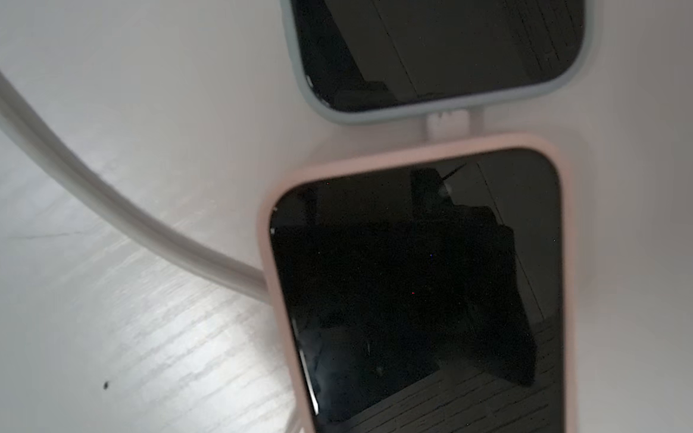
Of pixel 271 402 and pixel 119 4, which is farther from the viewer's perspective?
pixel 271 402

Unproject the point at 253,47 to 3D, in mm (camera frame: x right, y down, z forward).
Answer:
(-23, -40, 109)

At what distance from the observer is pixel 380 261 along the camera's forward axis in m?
0.106

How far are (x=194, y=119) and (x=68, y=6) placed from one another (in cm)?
3.7

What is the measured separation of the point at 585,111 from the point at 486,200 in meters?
0.041

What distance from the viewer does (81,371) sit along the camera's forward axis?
12.9cm

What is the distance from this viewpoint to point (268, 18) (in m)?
0.108

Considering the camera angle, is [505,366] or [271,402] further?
[271,402]

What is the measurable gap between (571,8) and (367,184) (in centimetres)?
6.6

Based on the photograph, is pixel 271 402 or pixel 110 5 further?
pixel 271 402

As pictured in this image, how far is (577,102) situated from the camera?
0.356 ft

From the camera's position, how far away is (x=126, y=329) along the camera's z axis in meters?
0.126

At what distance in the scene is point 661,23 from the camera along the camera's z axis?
104 millimetres

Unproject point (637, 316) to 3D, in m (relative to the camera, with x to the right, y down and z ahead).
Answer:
(0.097, 0.031, 0.120)

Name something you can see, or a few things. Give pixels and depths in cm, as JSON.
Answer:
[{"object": "pink-cased phone", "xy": [417, 320], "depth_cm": 10.8}]

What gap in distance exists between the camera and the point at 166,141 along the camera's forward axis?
11.5cm

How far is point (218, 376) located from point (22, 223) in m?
0.066

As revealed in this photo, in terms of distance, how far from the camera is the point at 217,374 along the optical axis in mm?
129
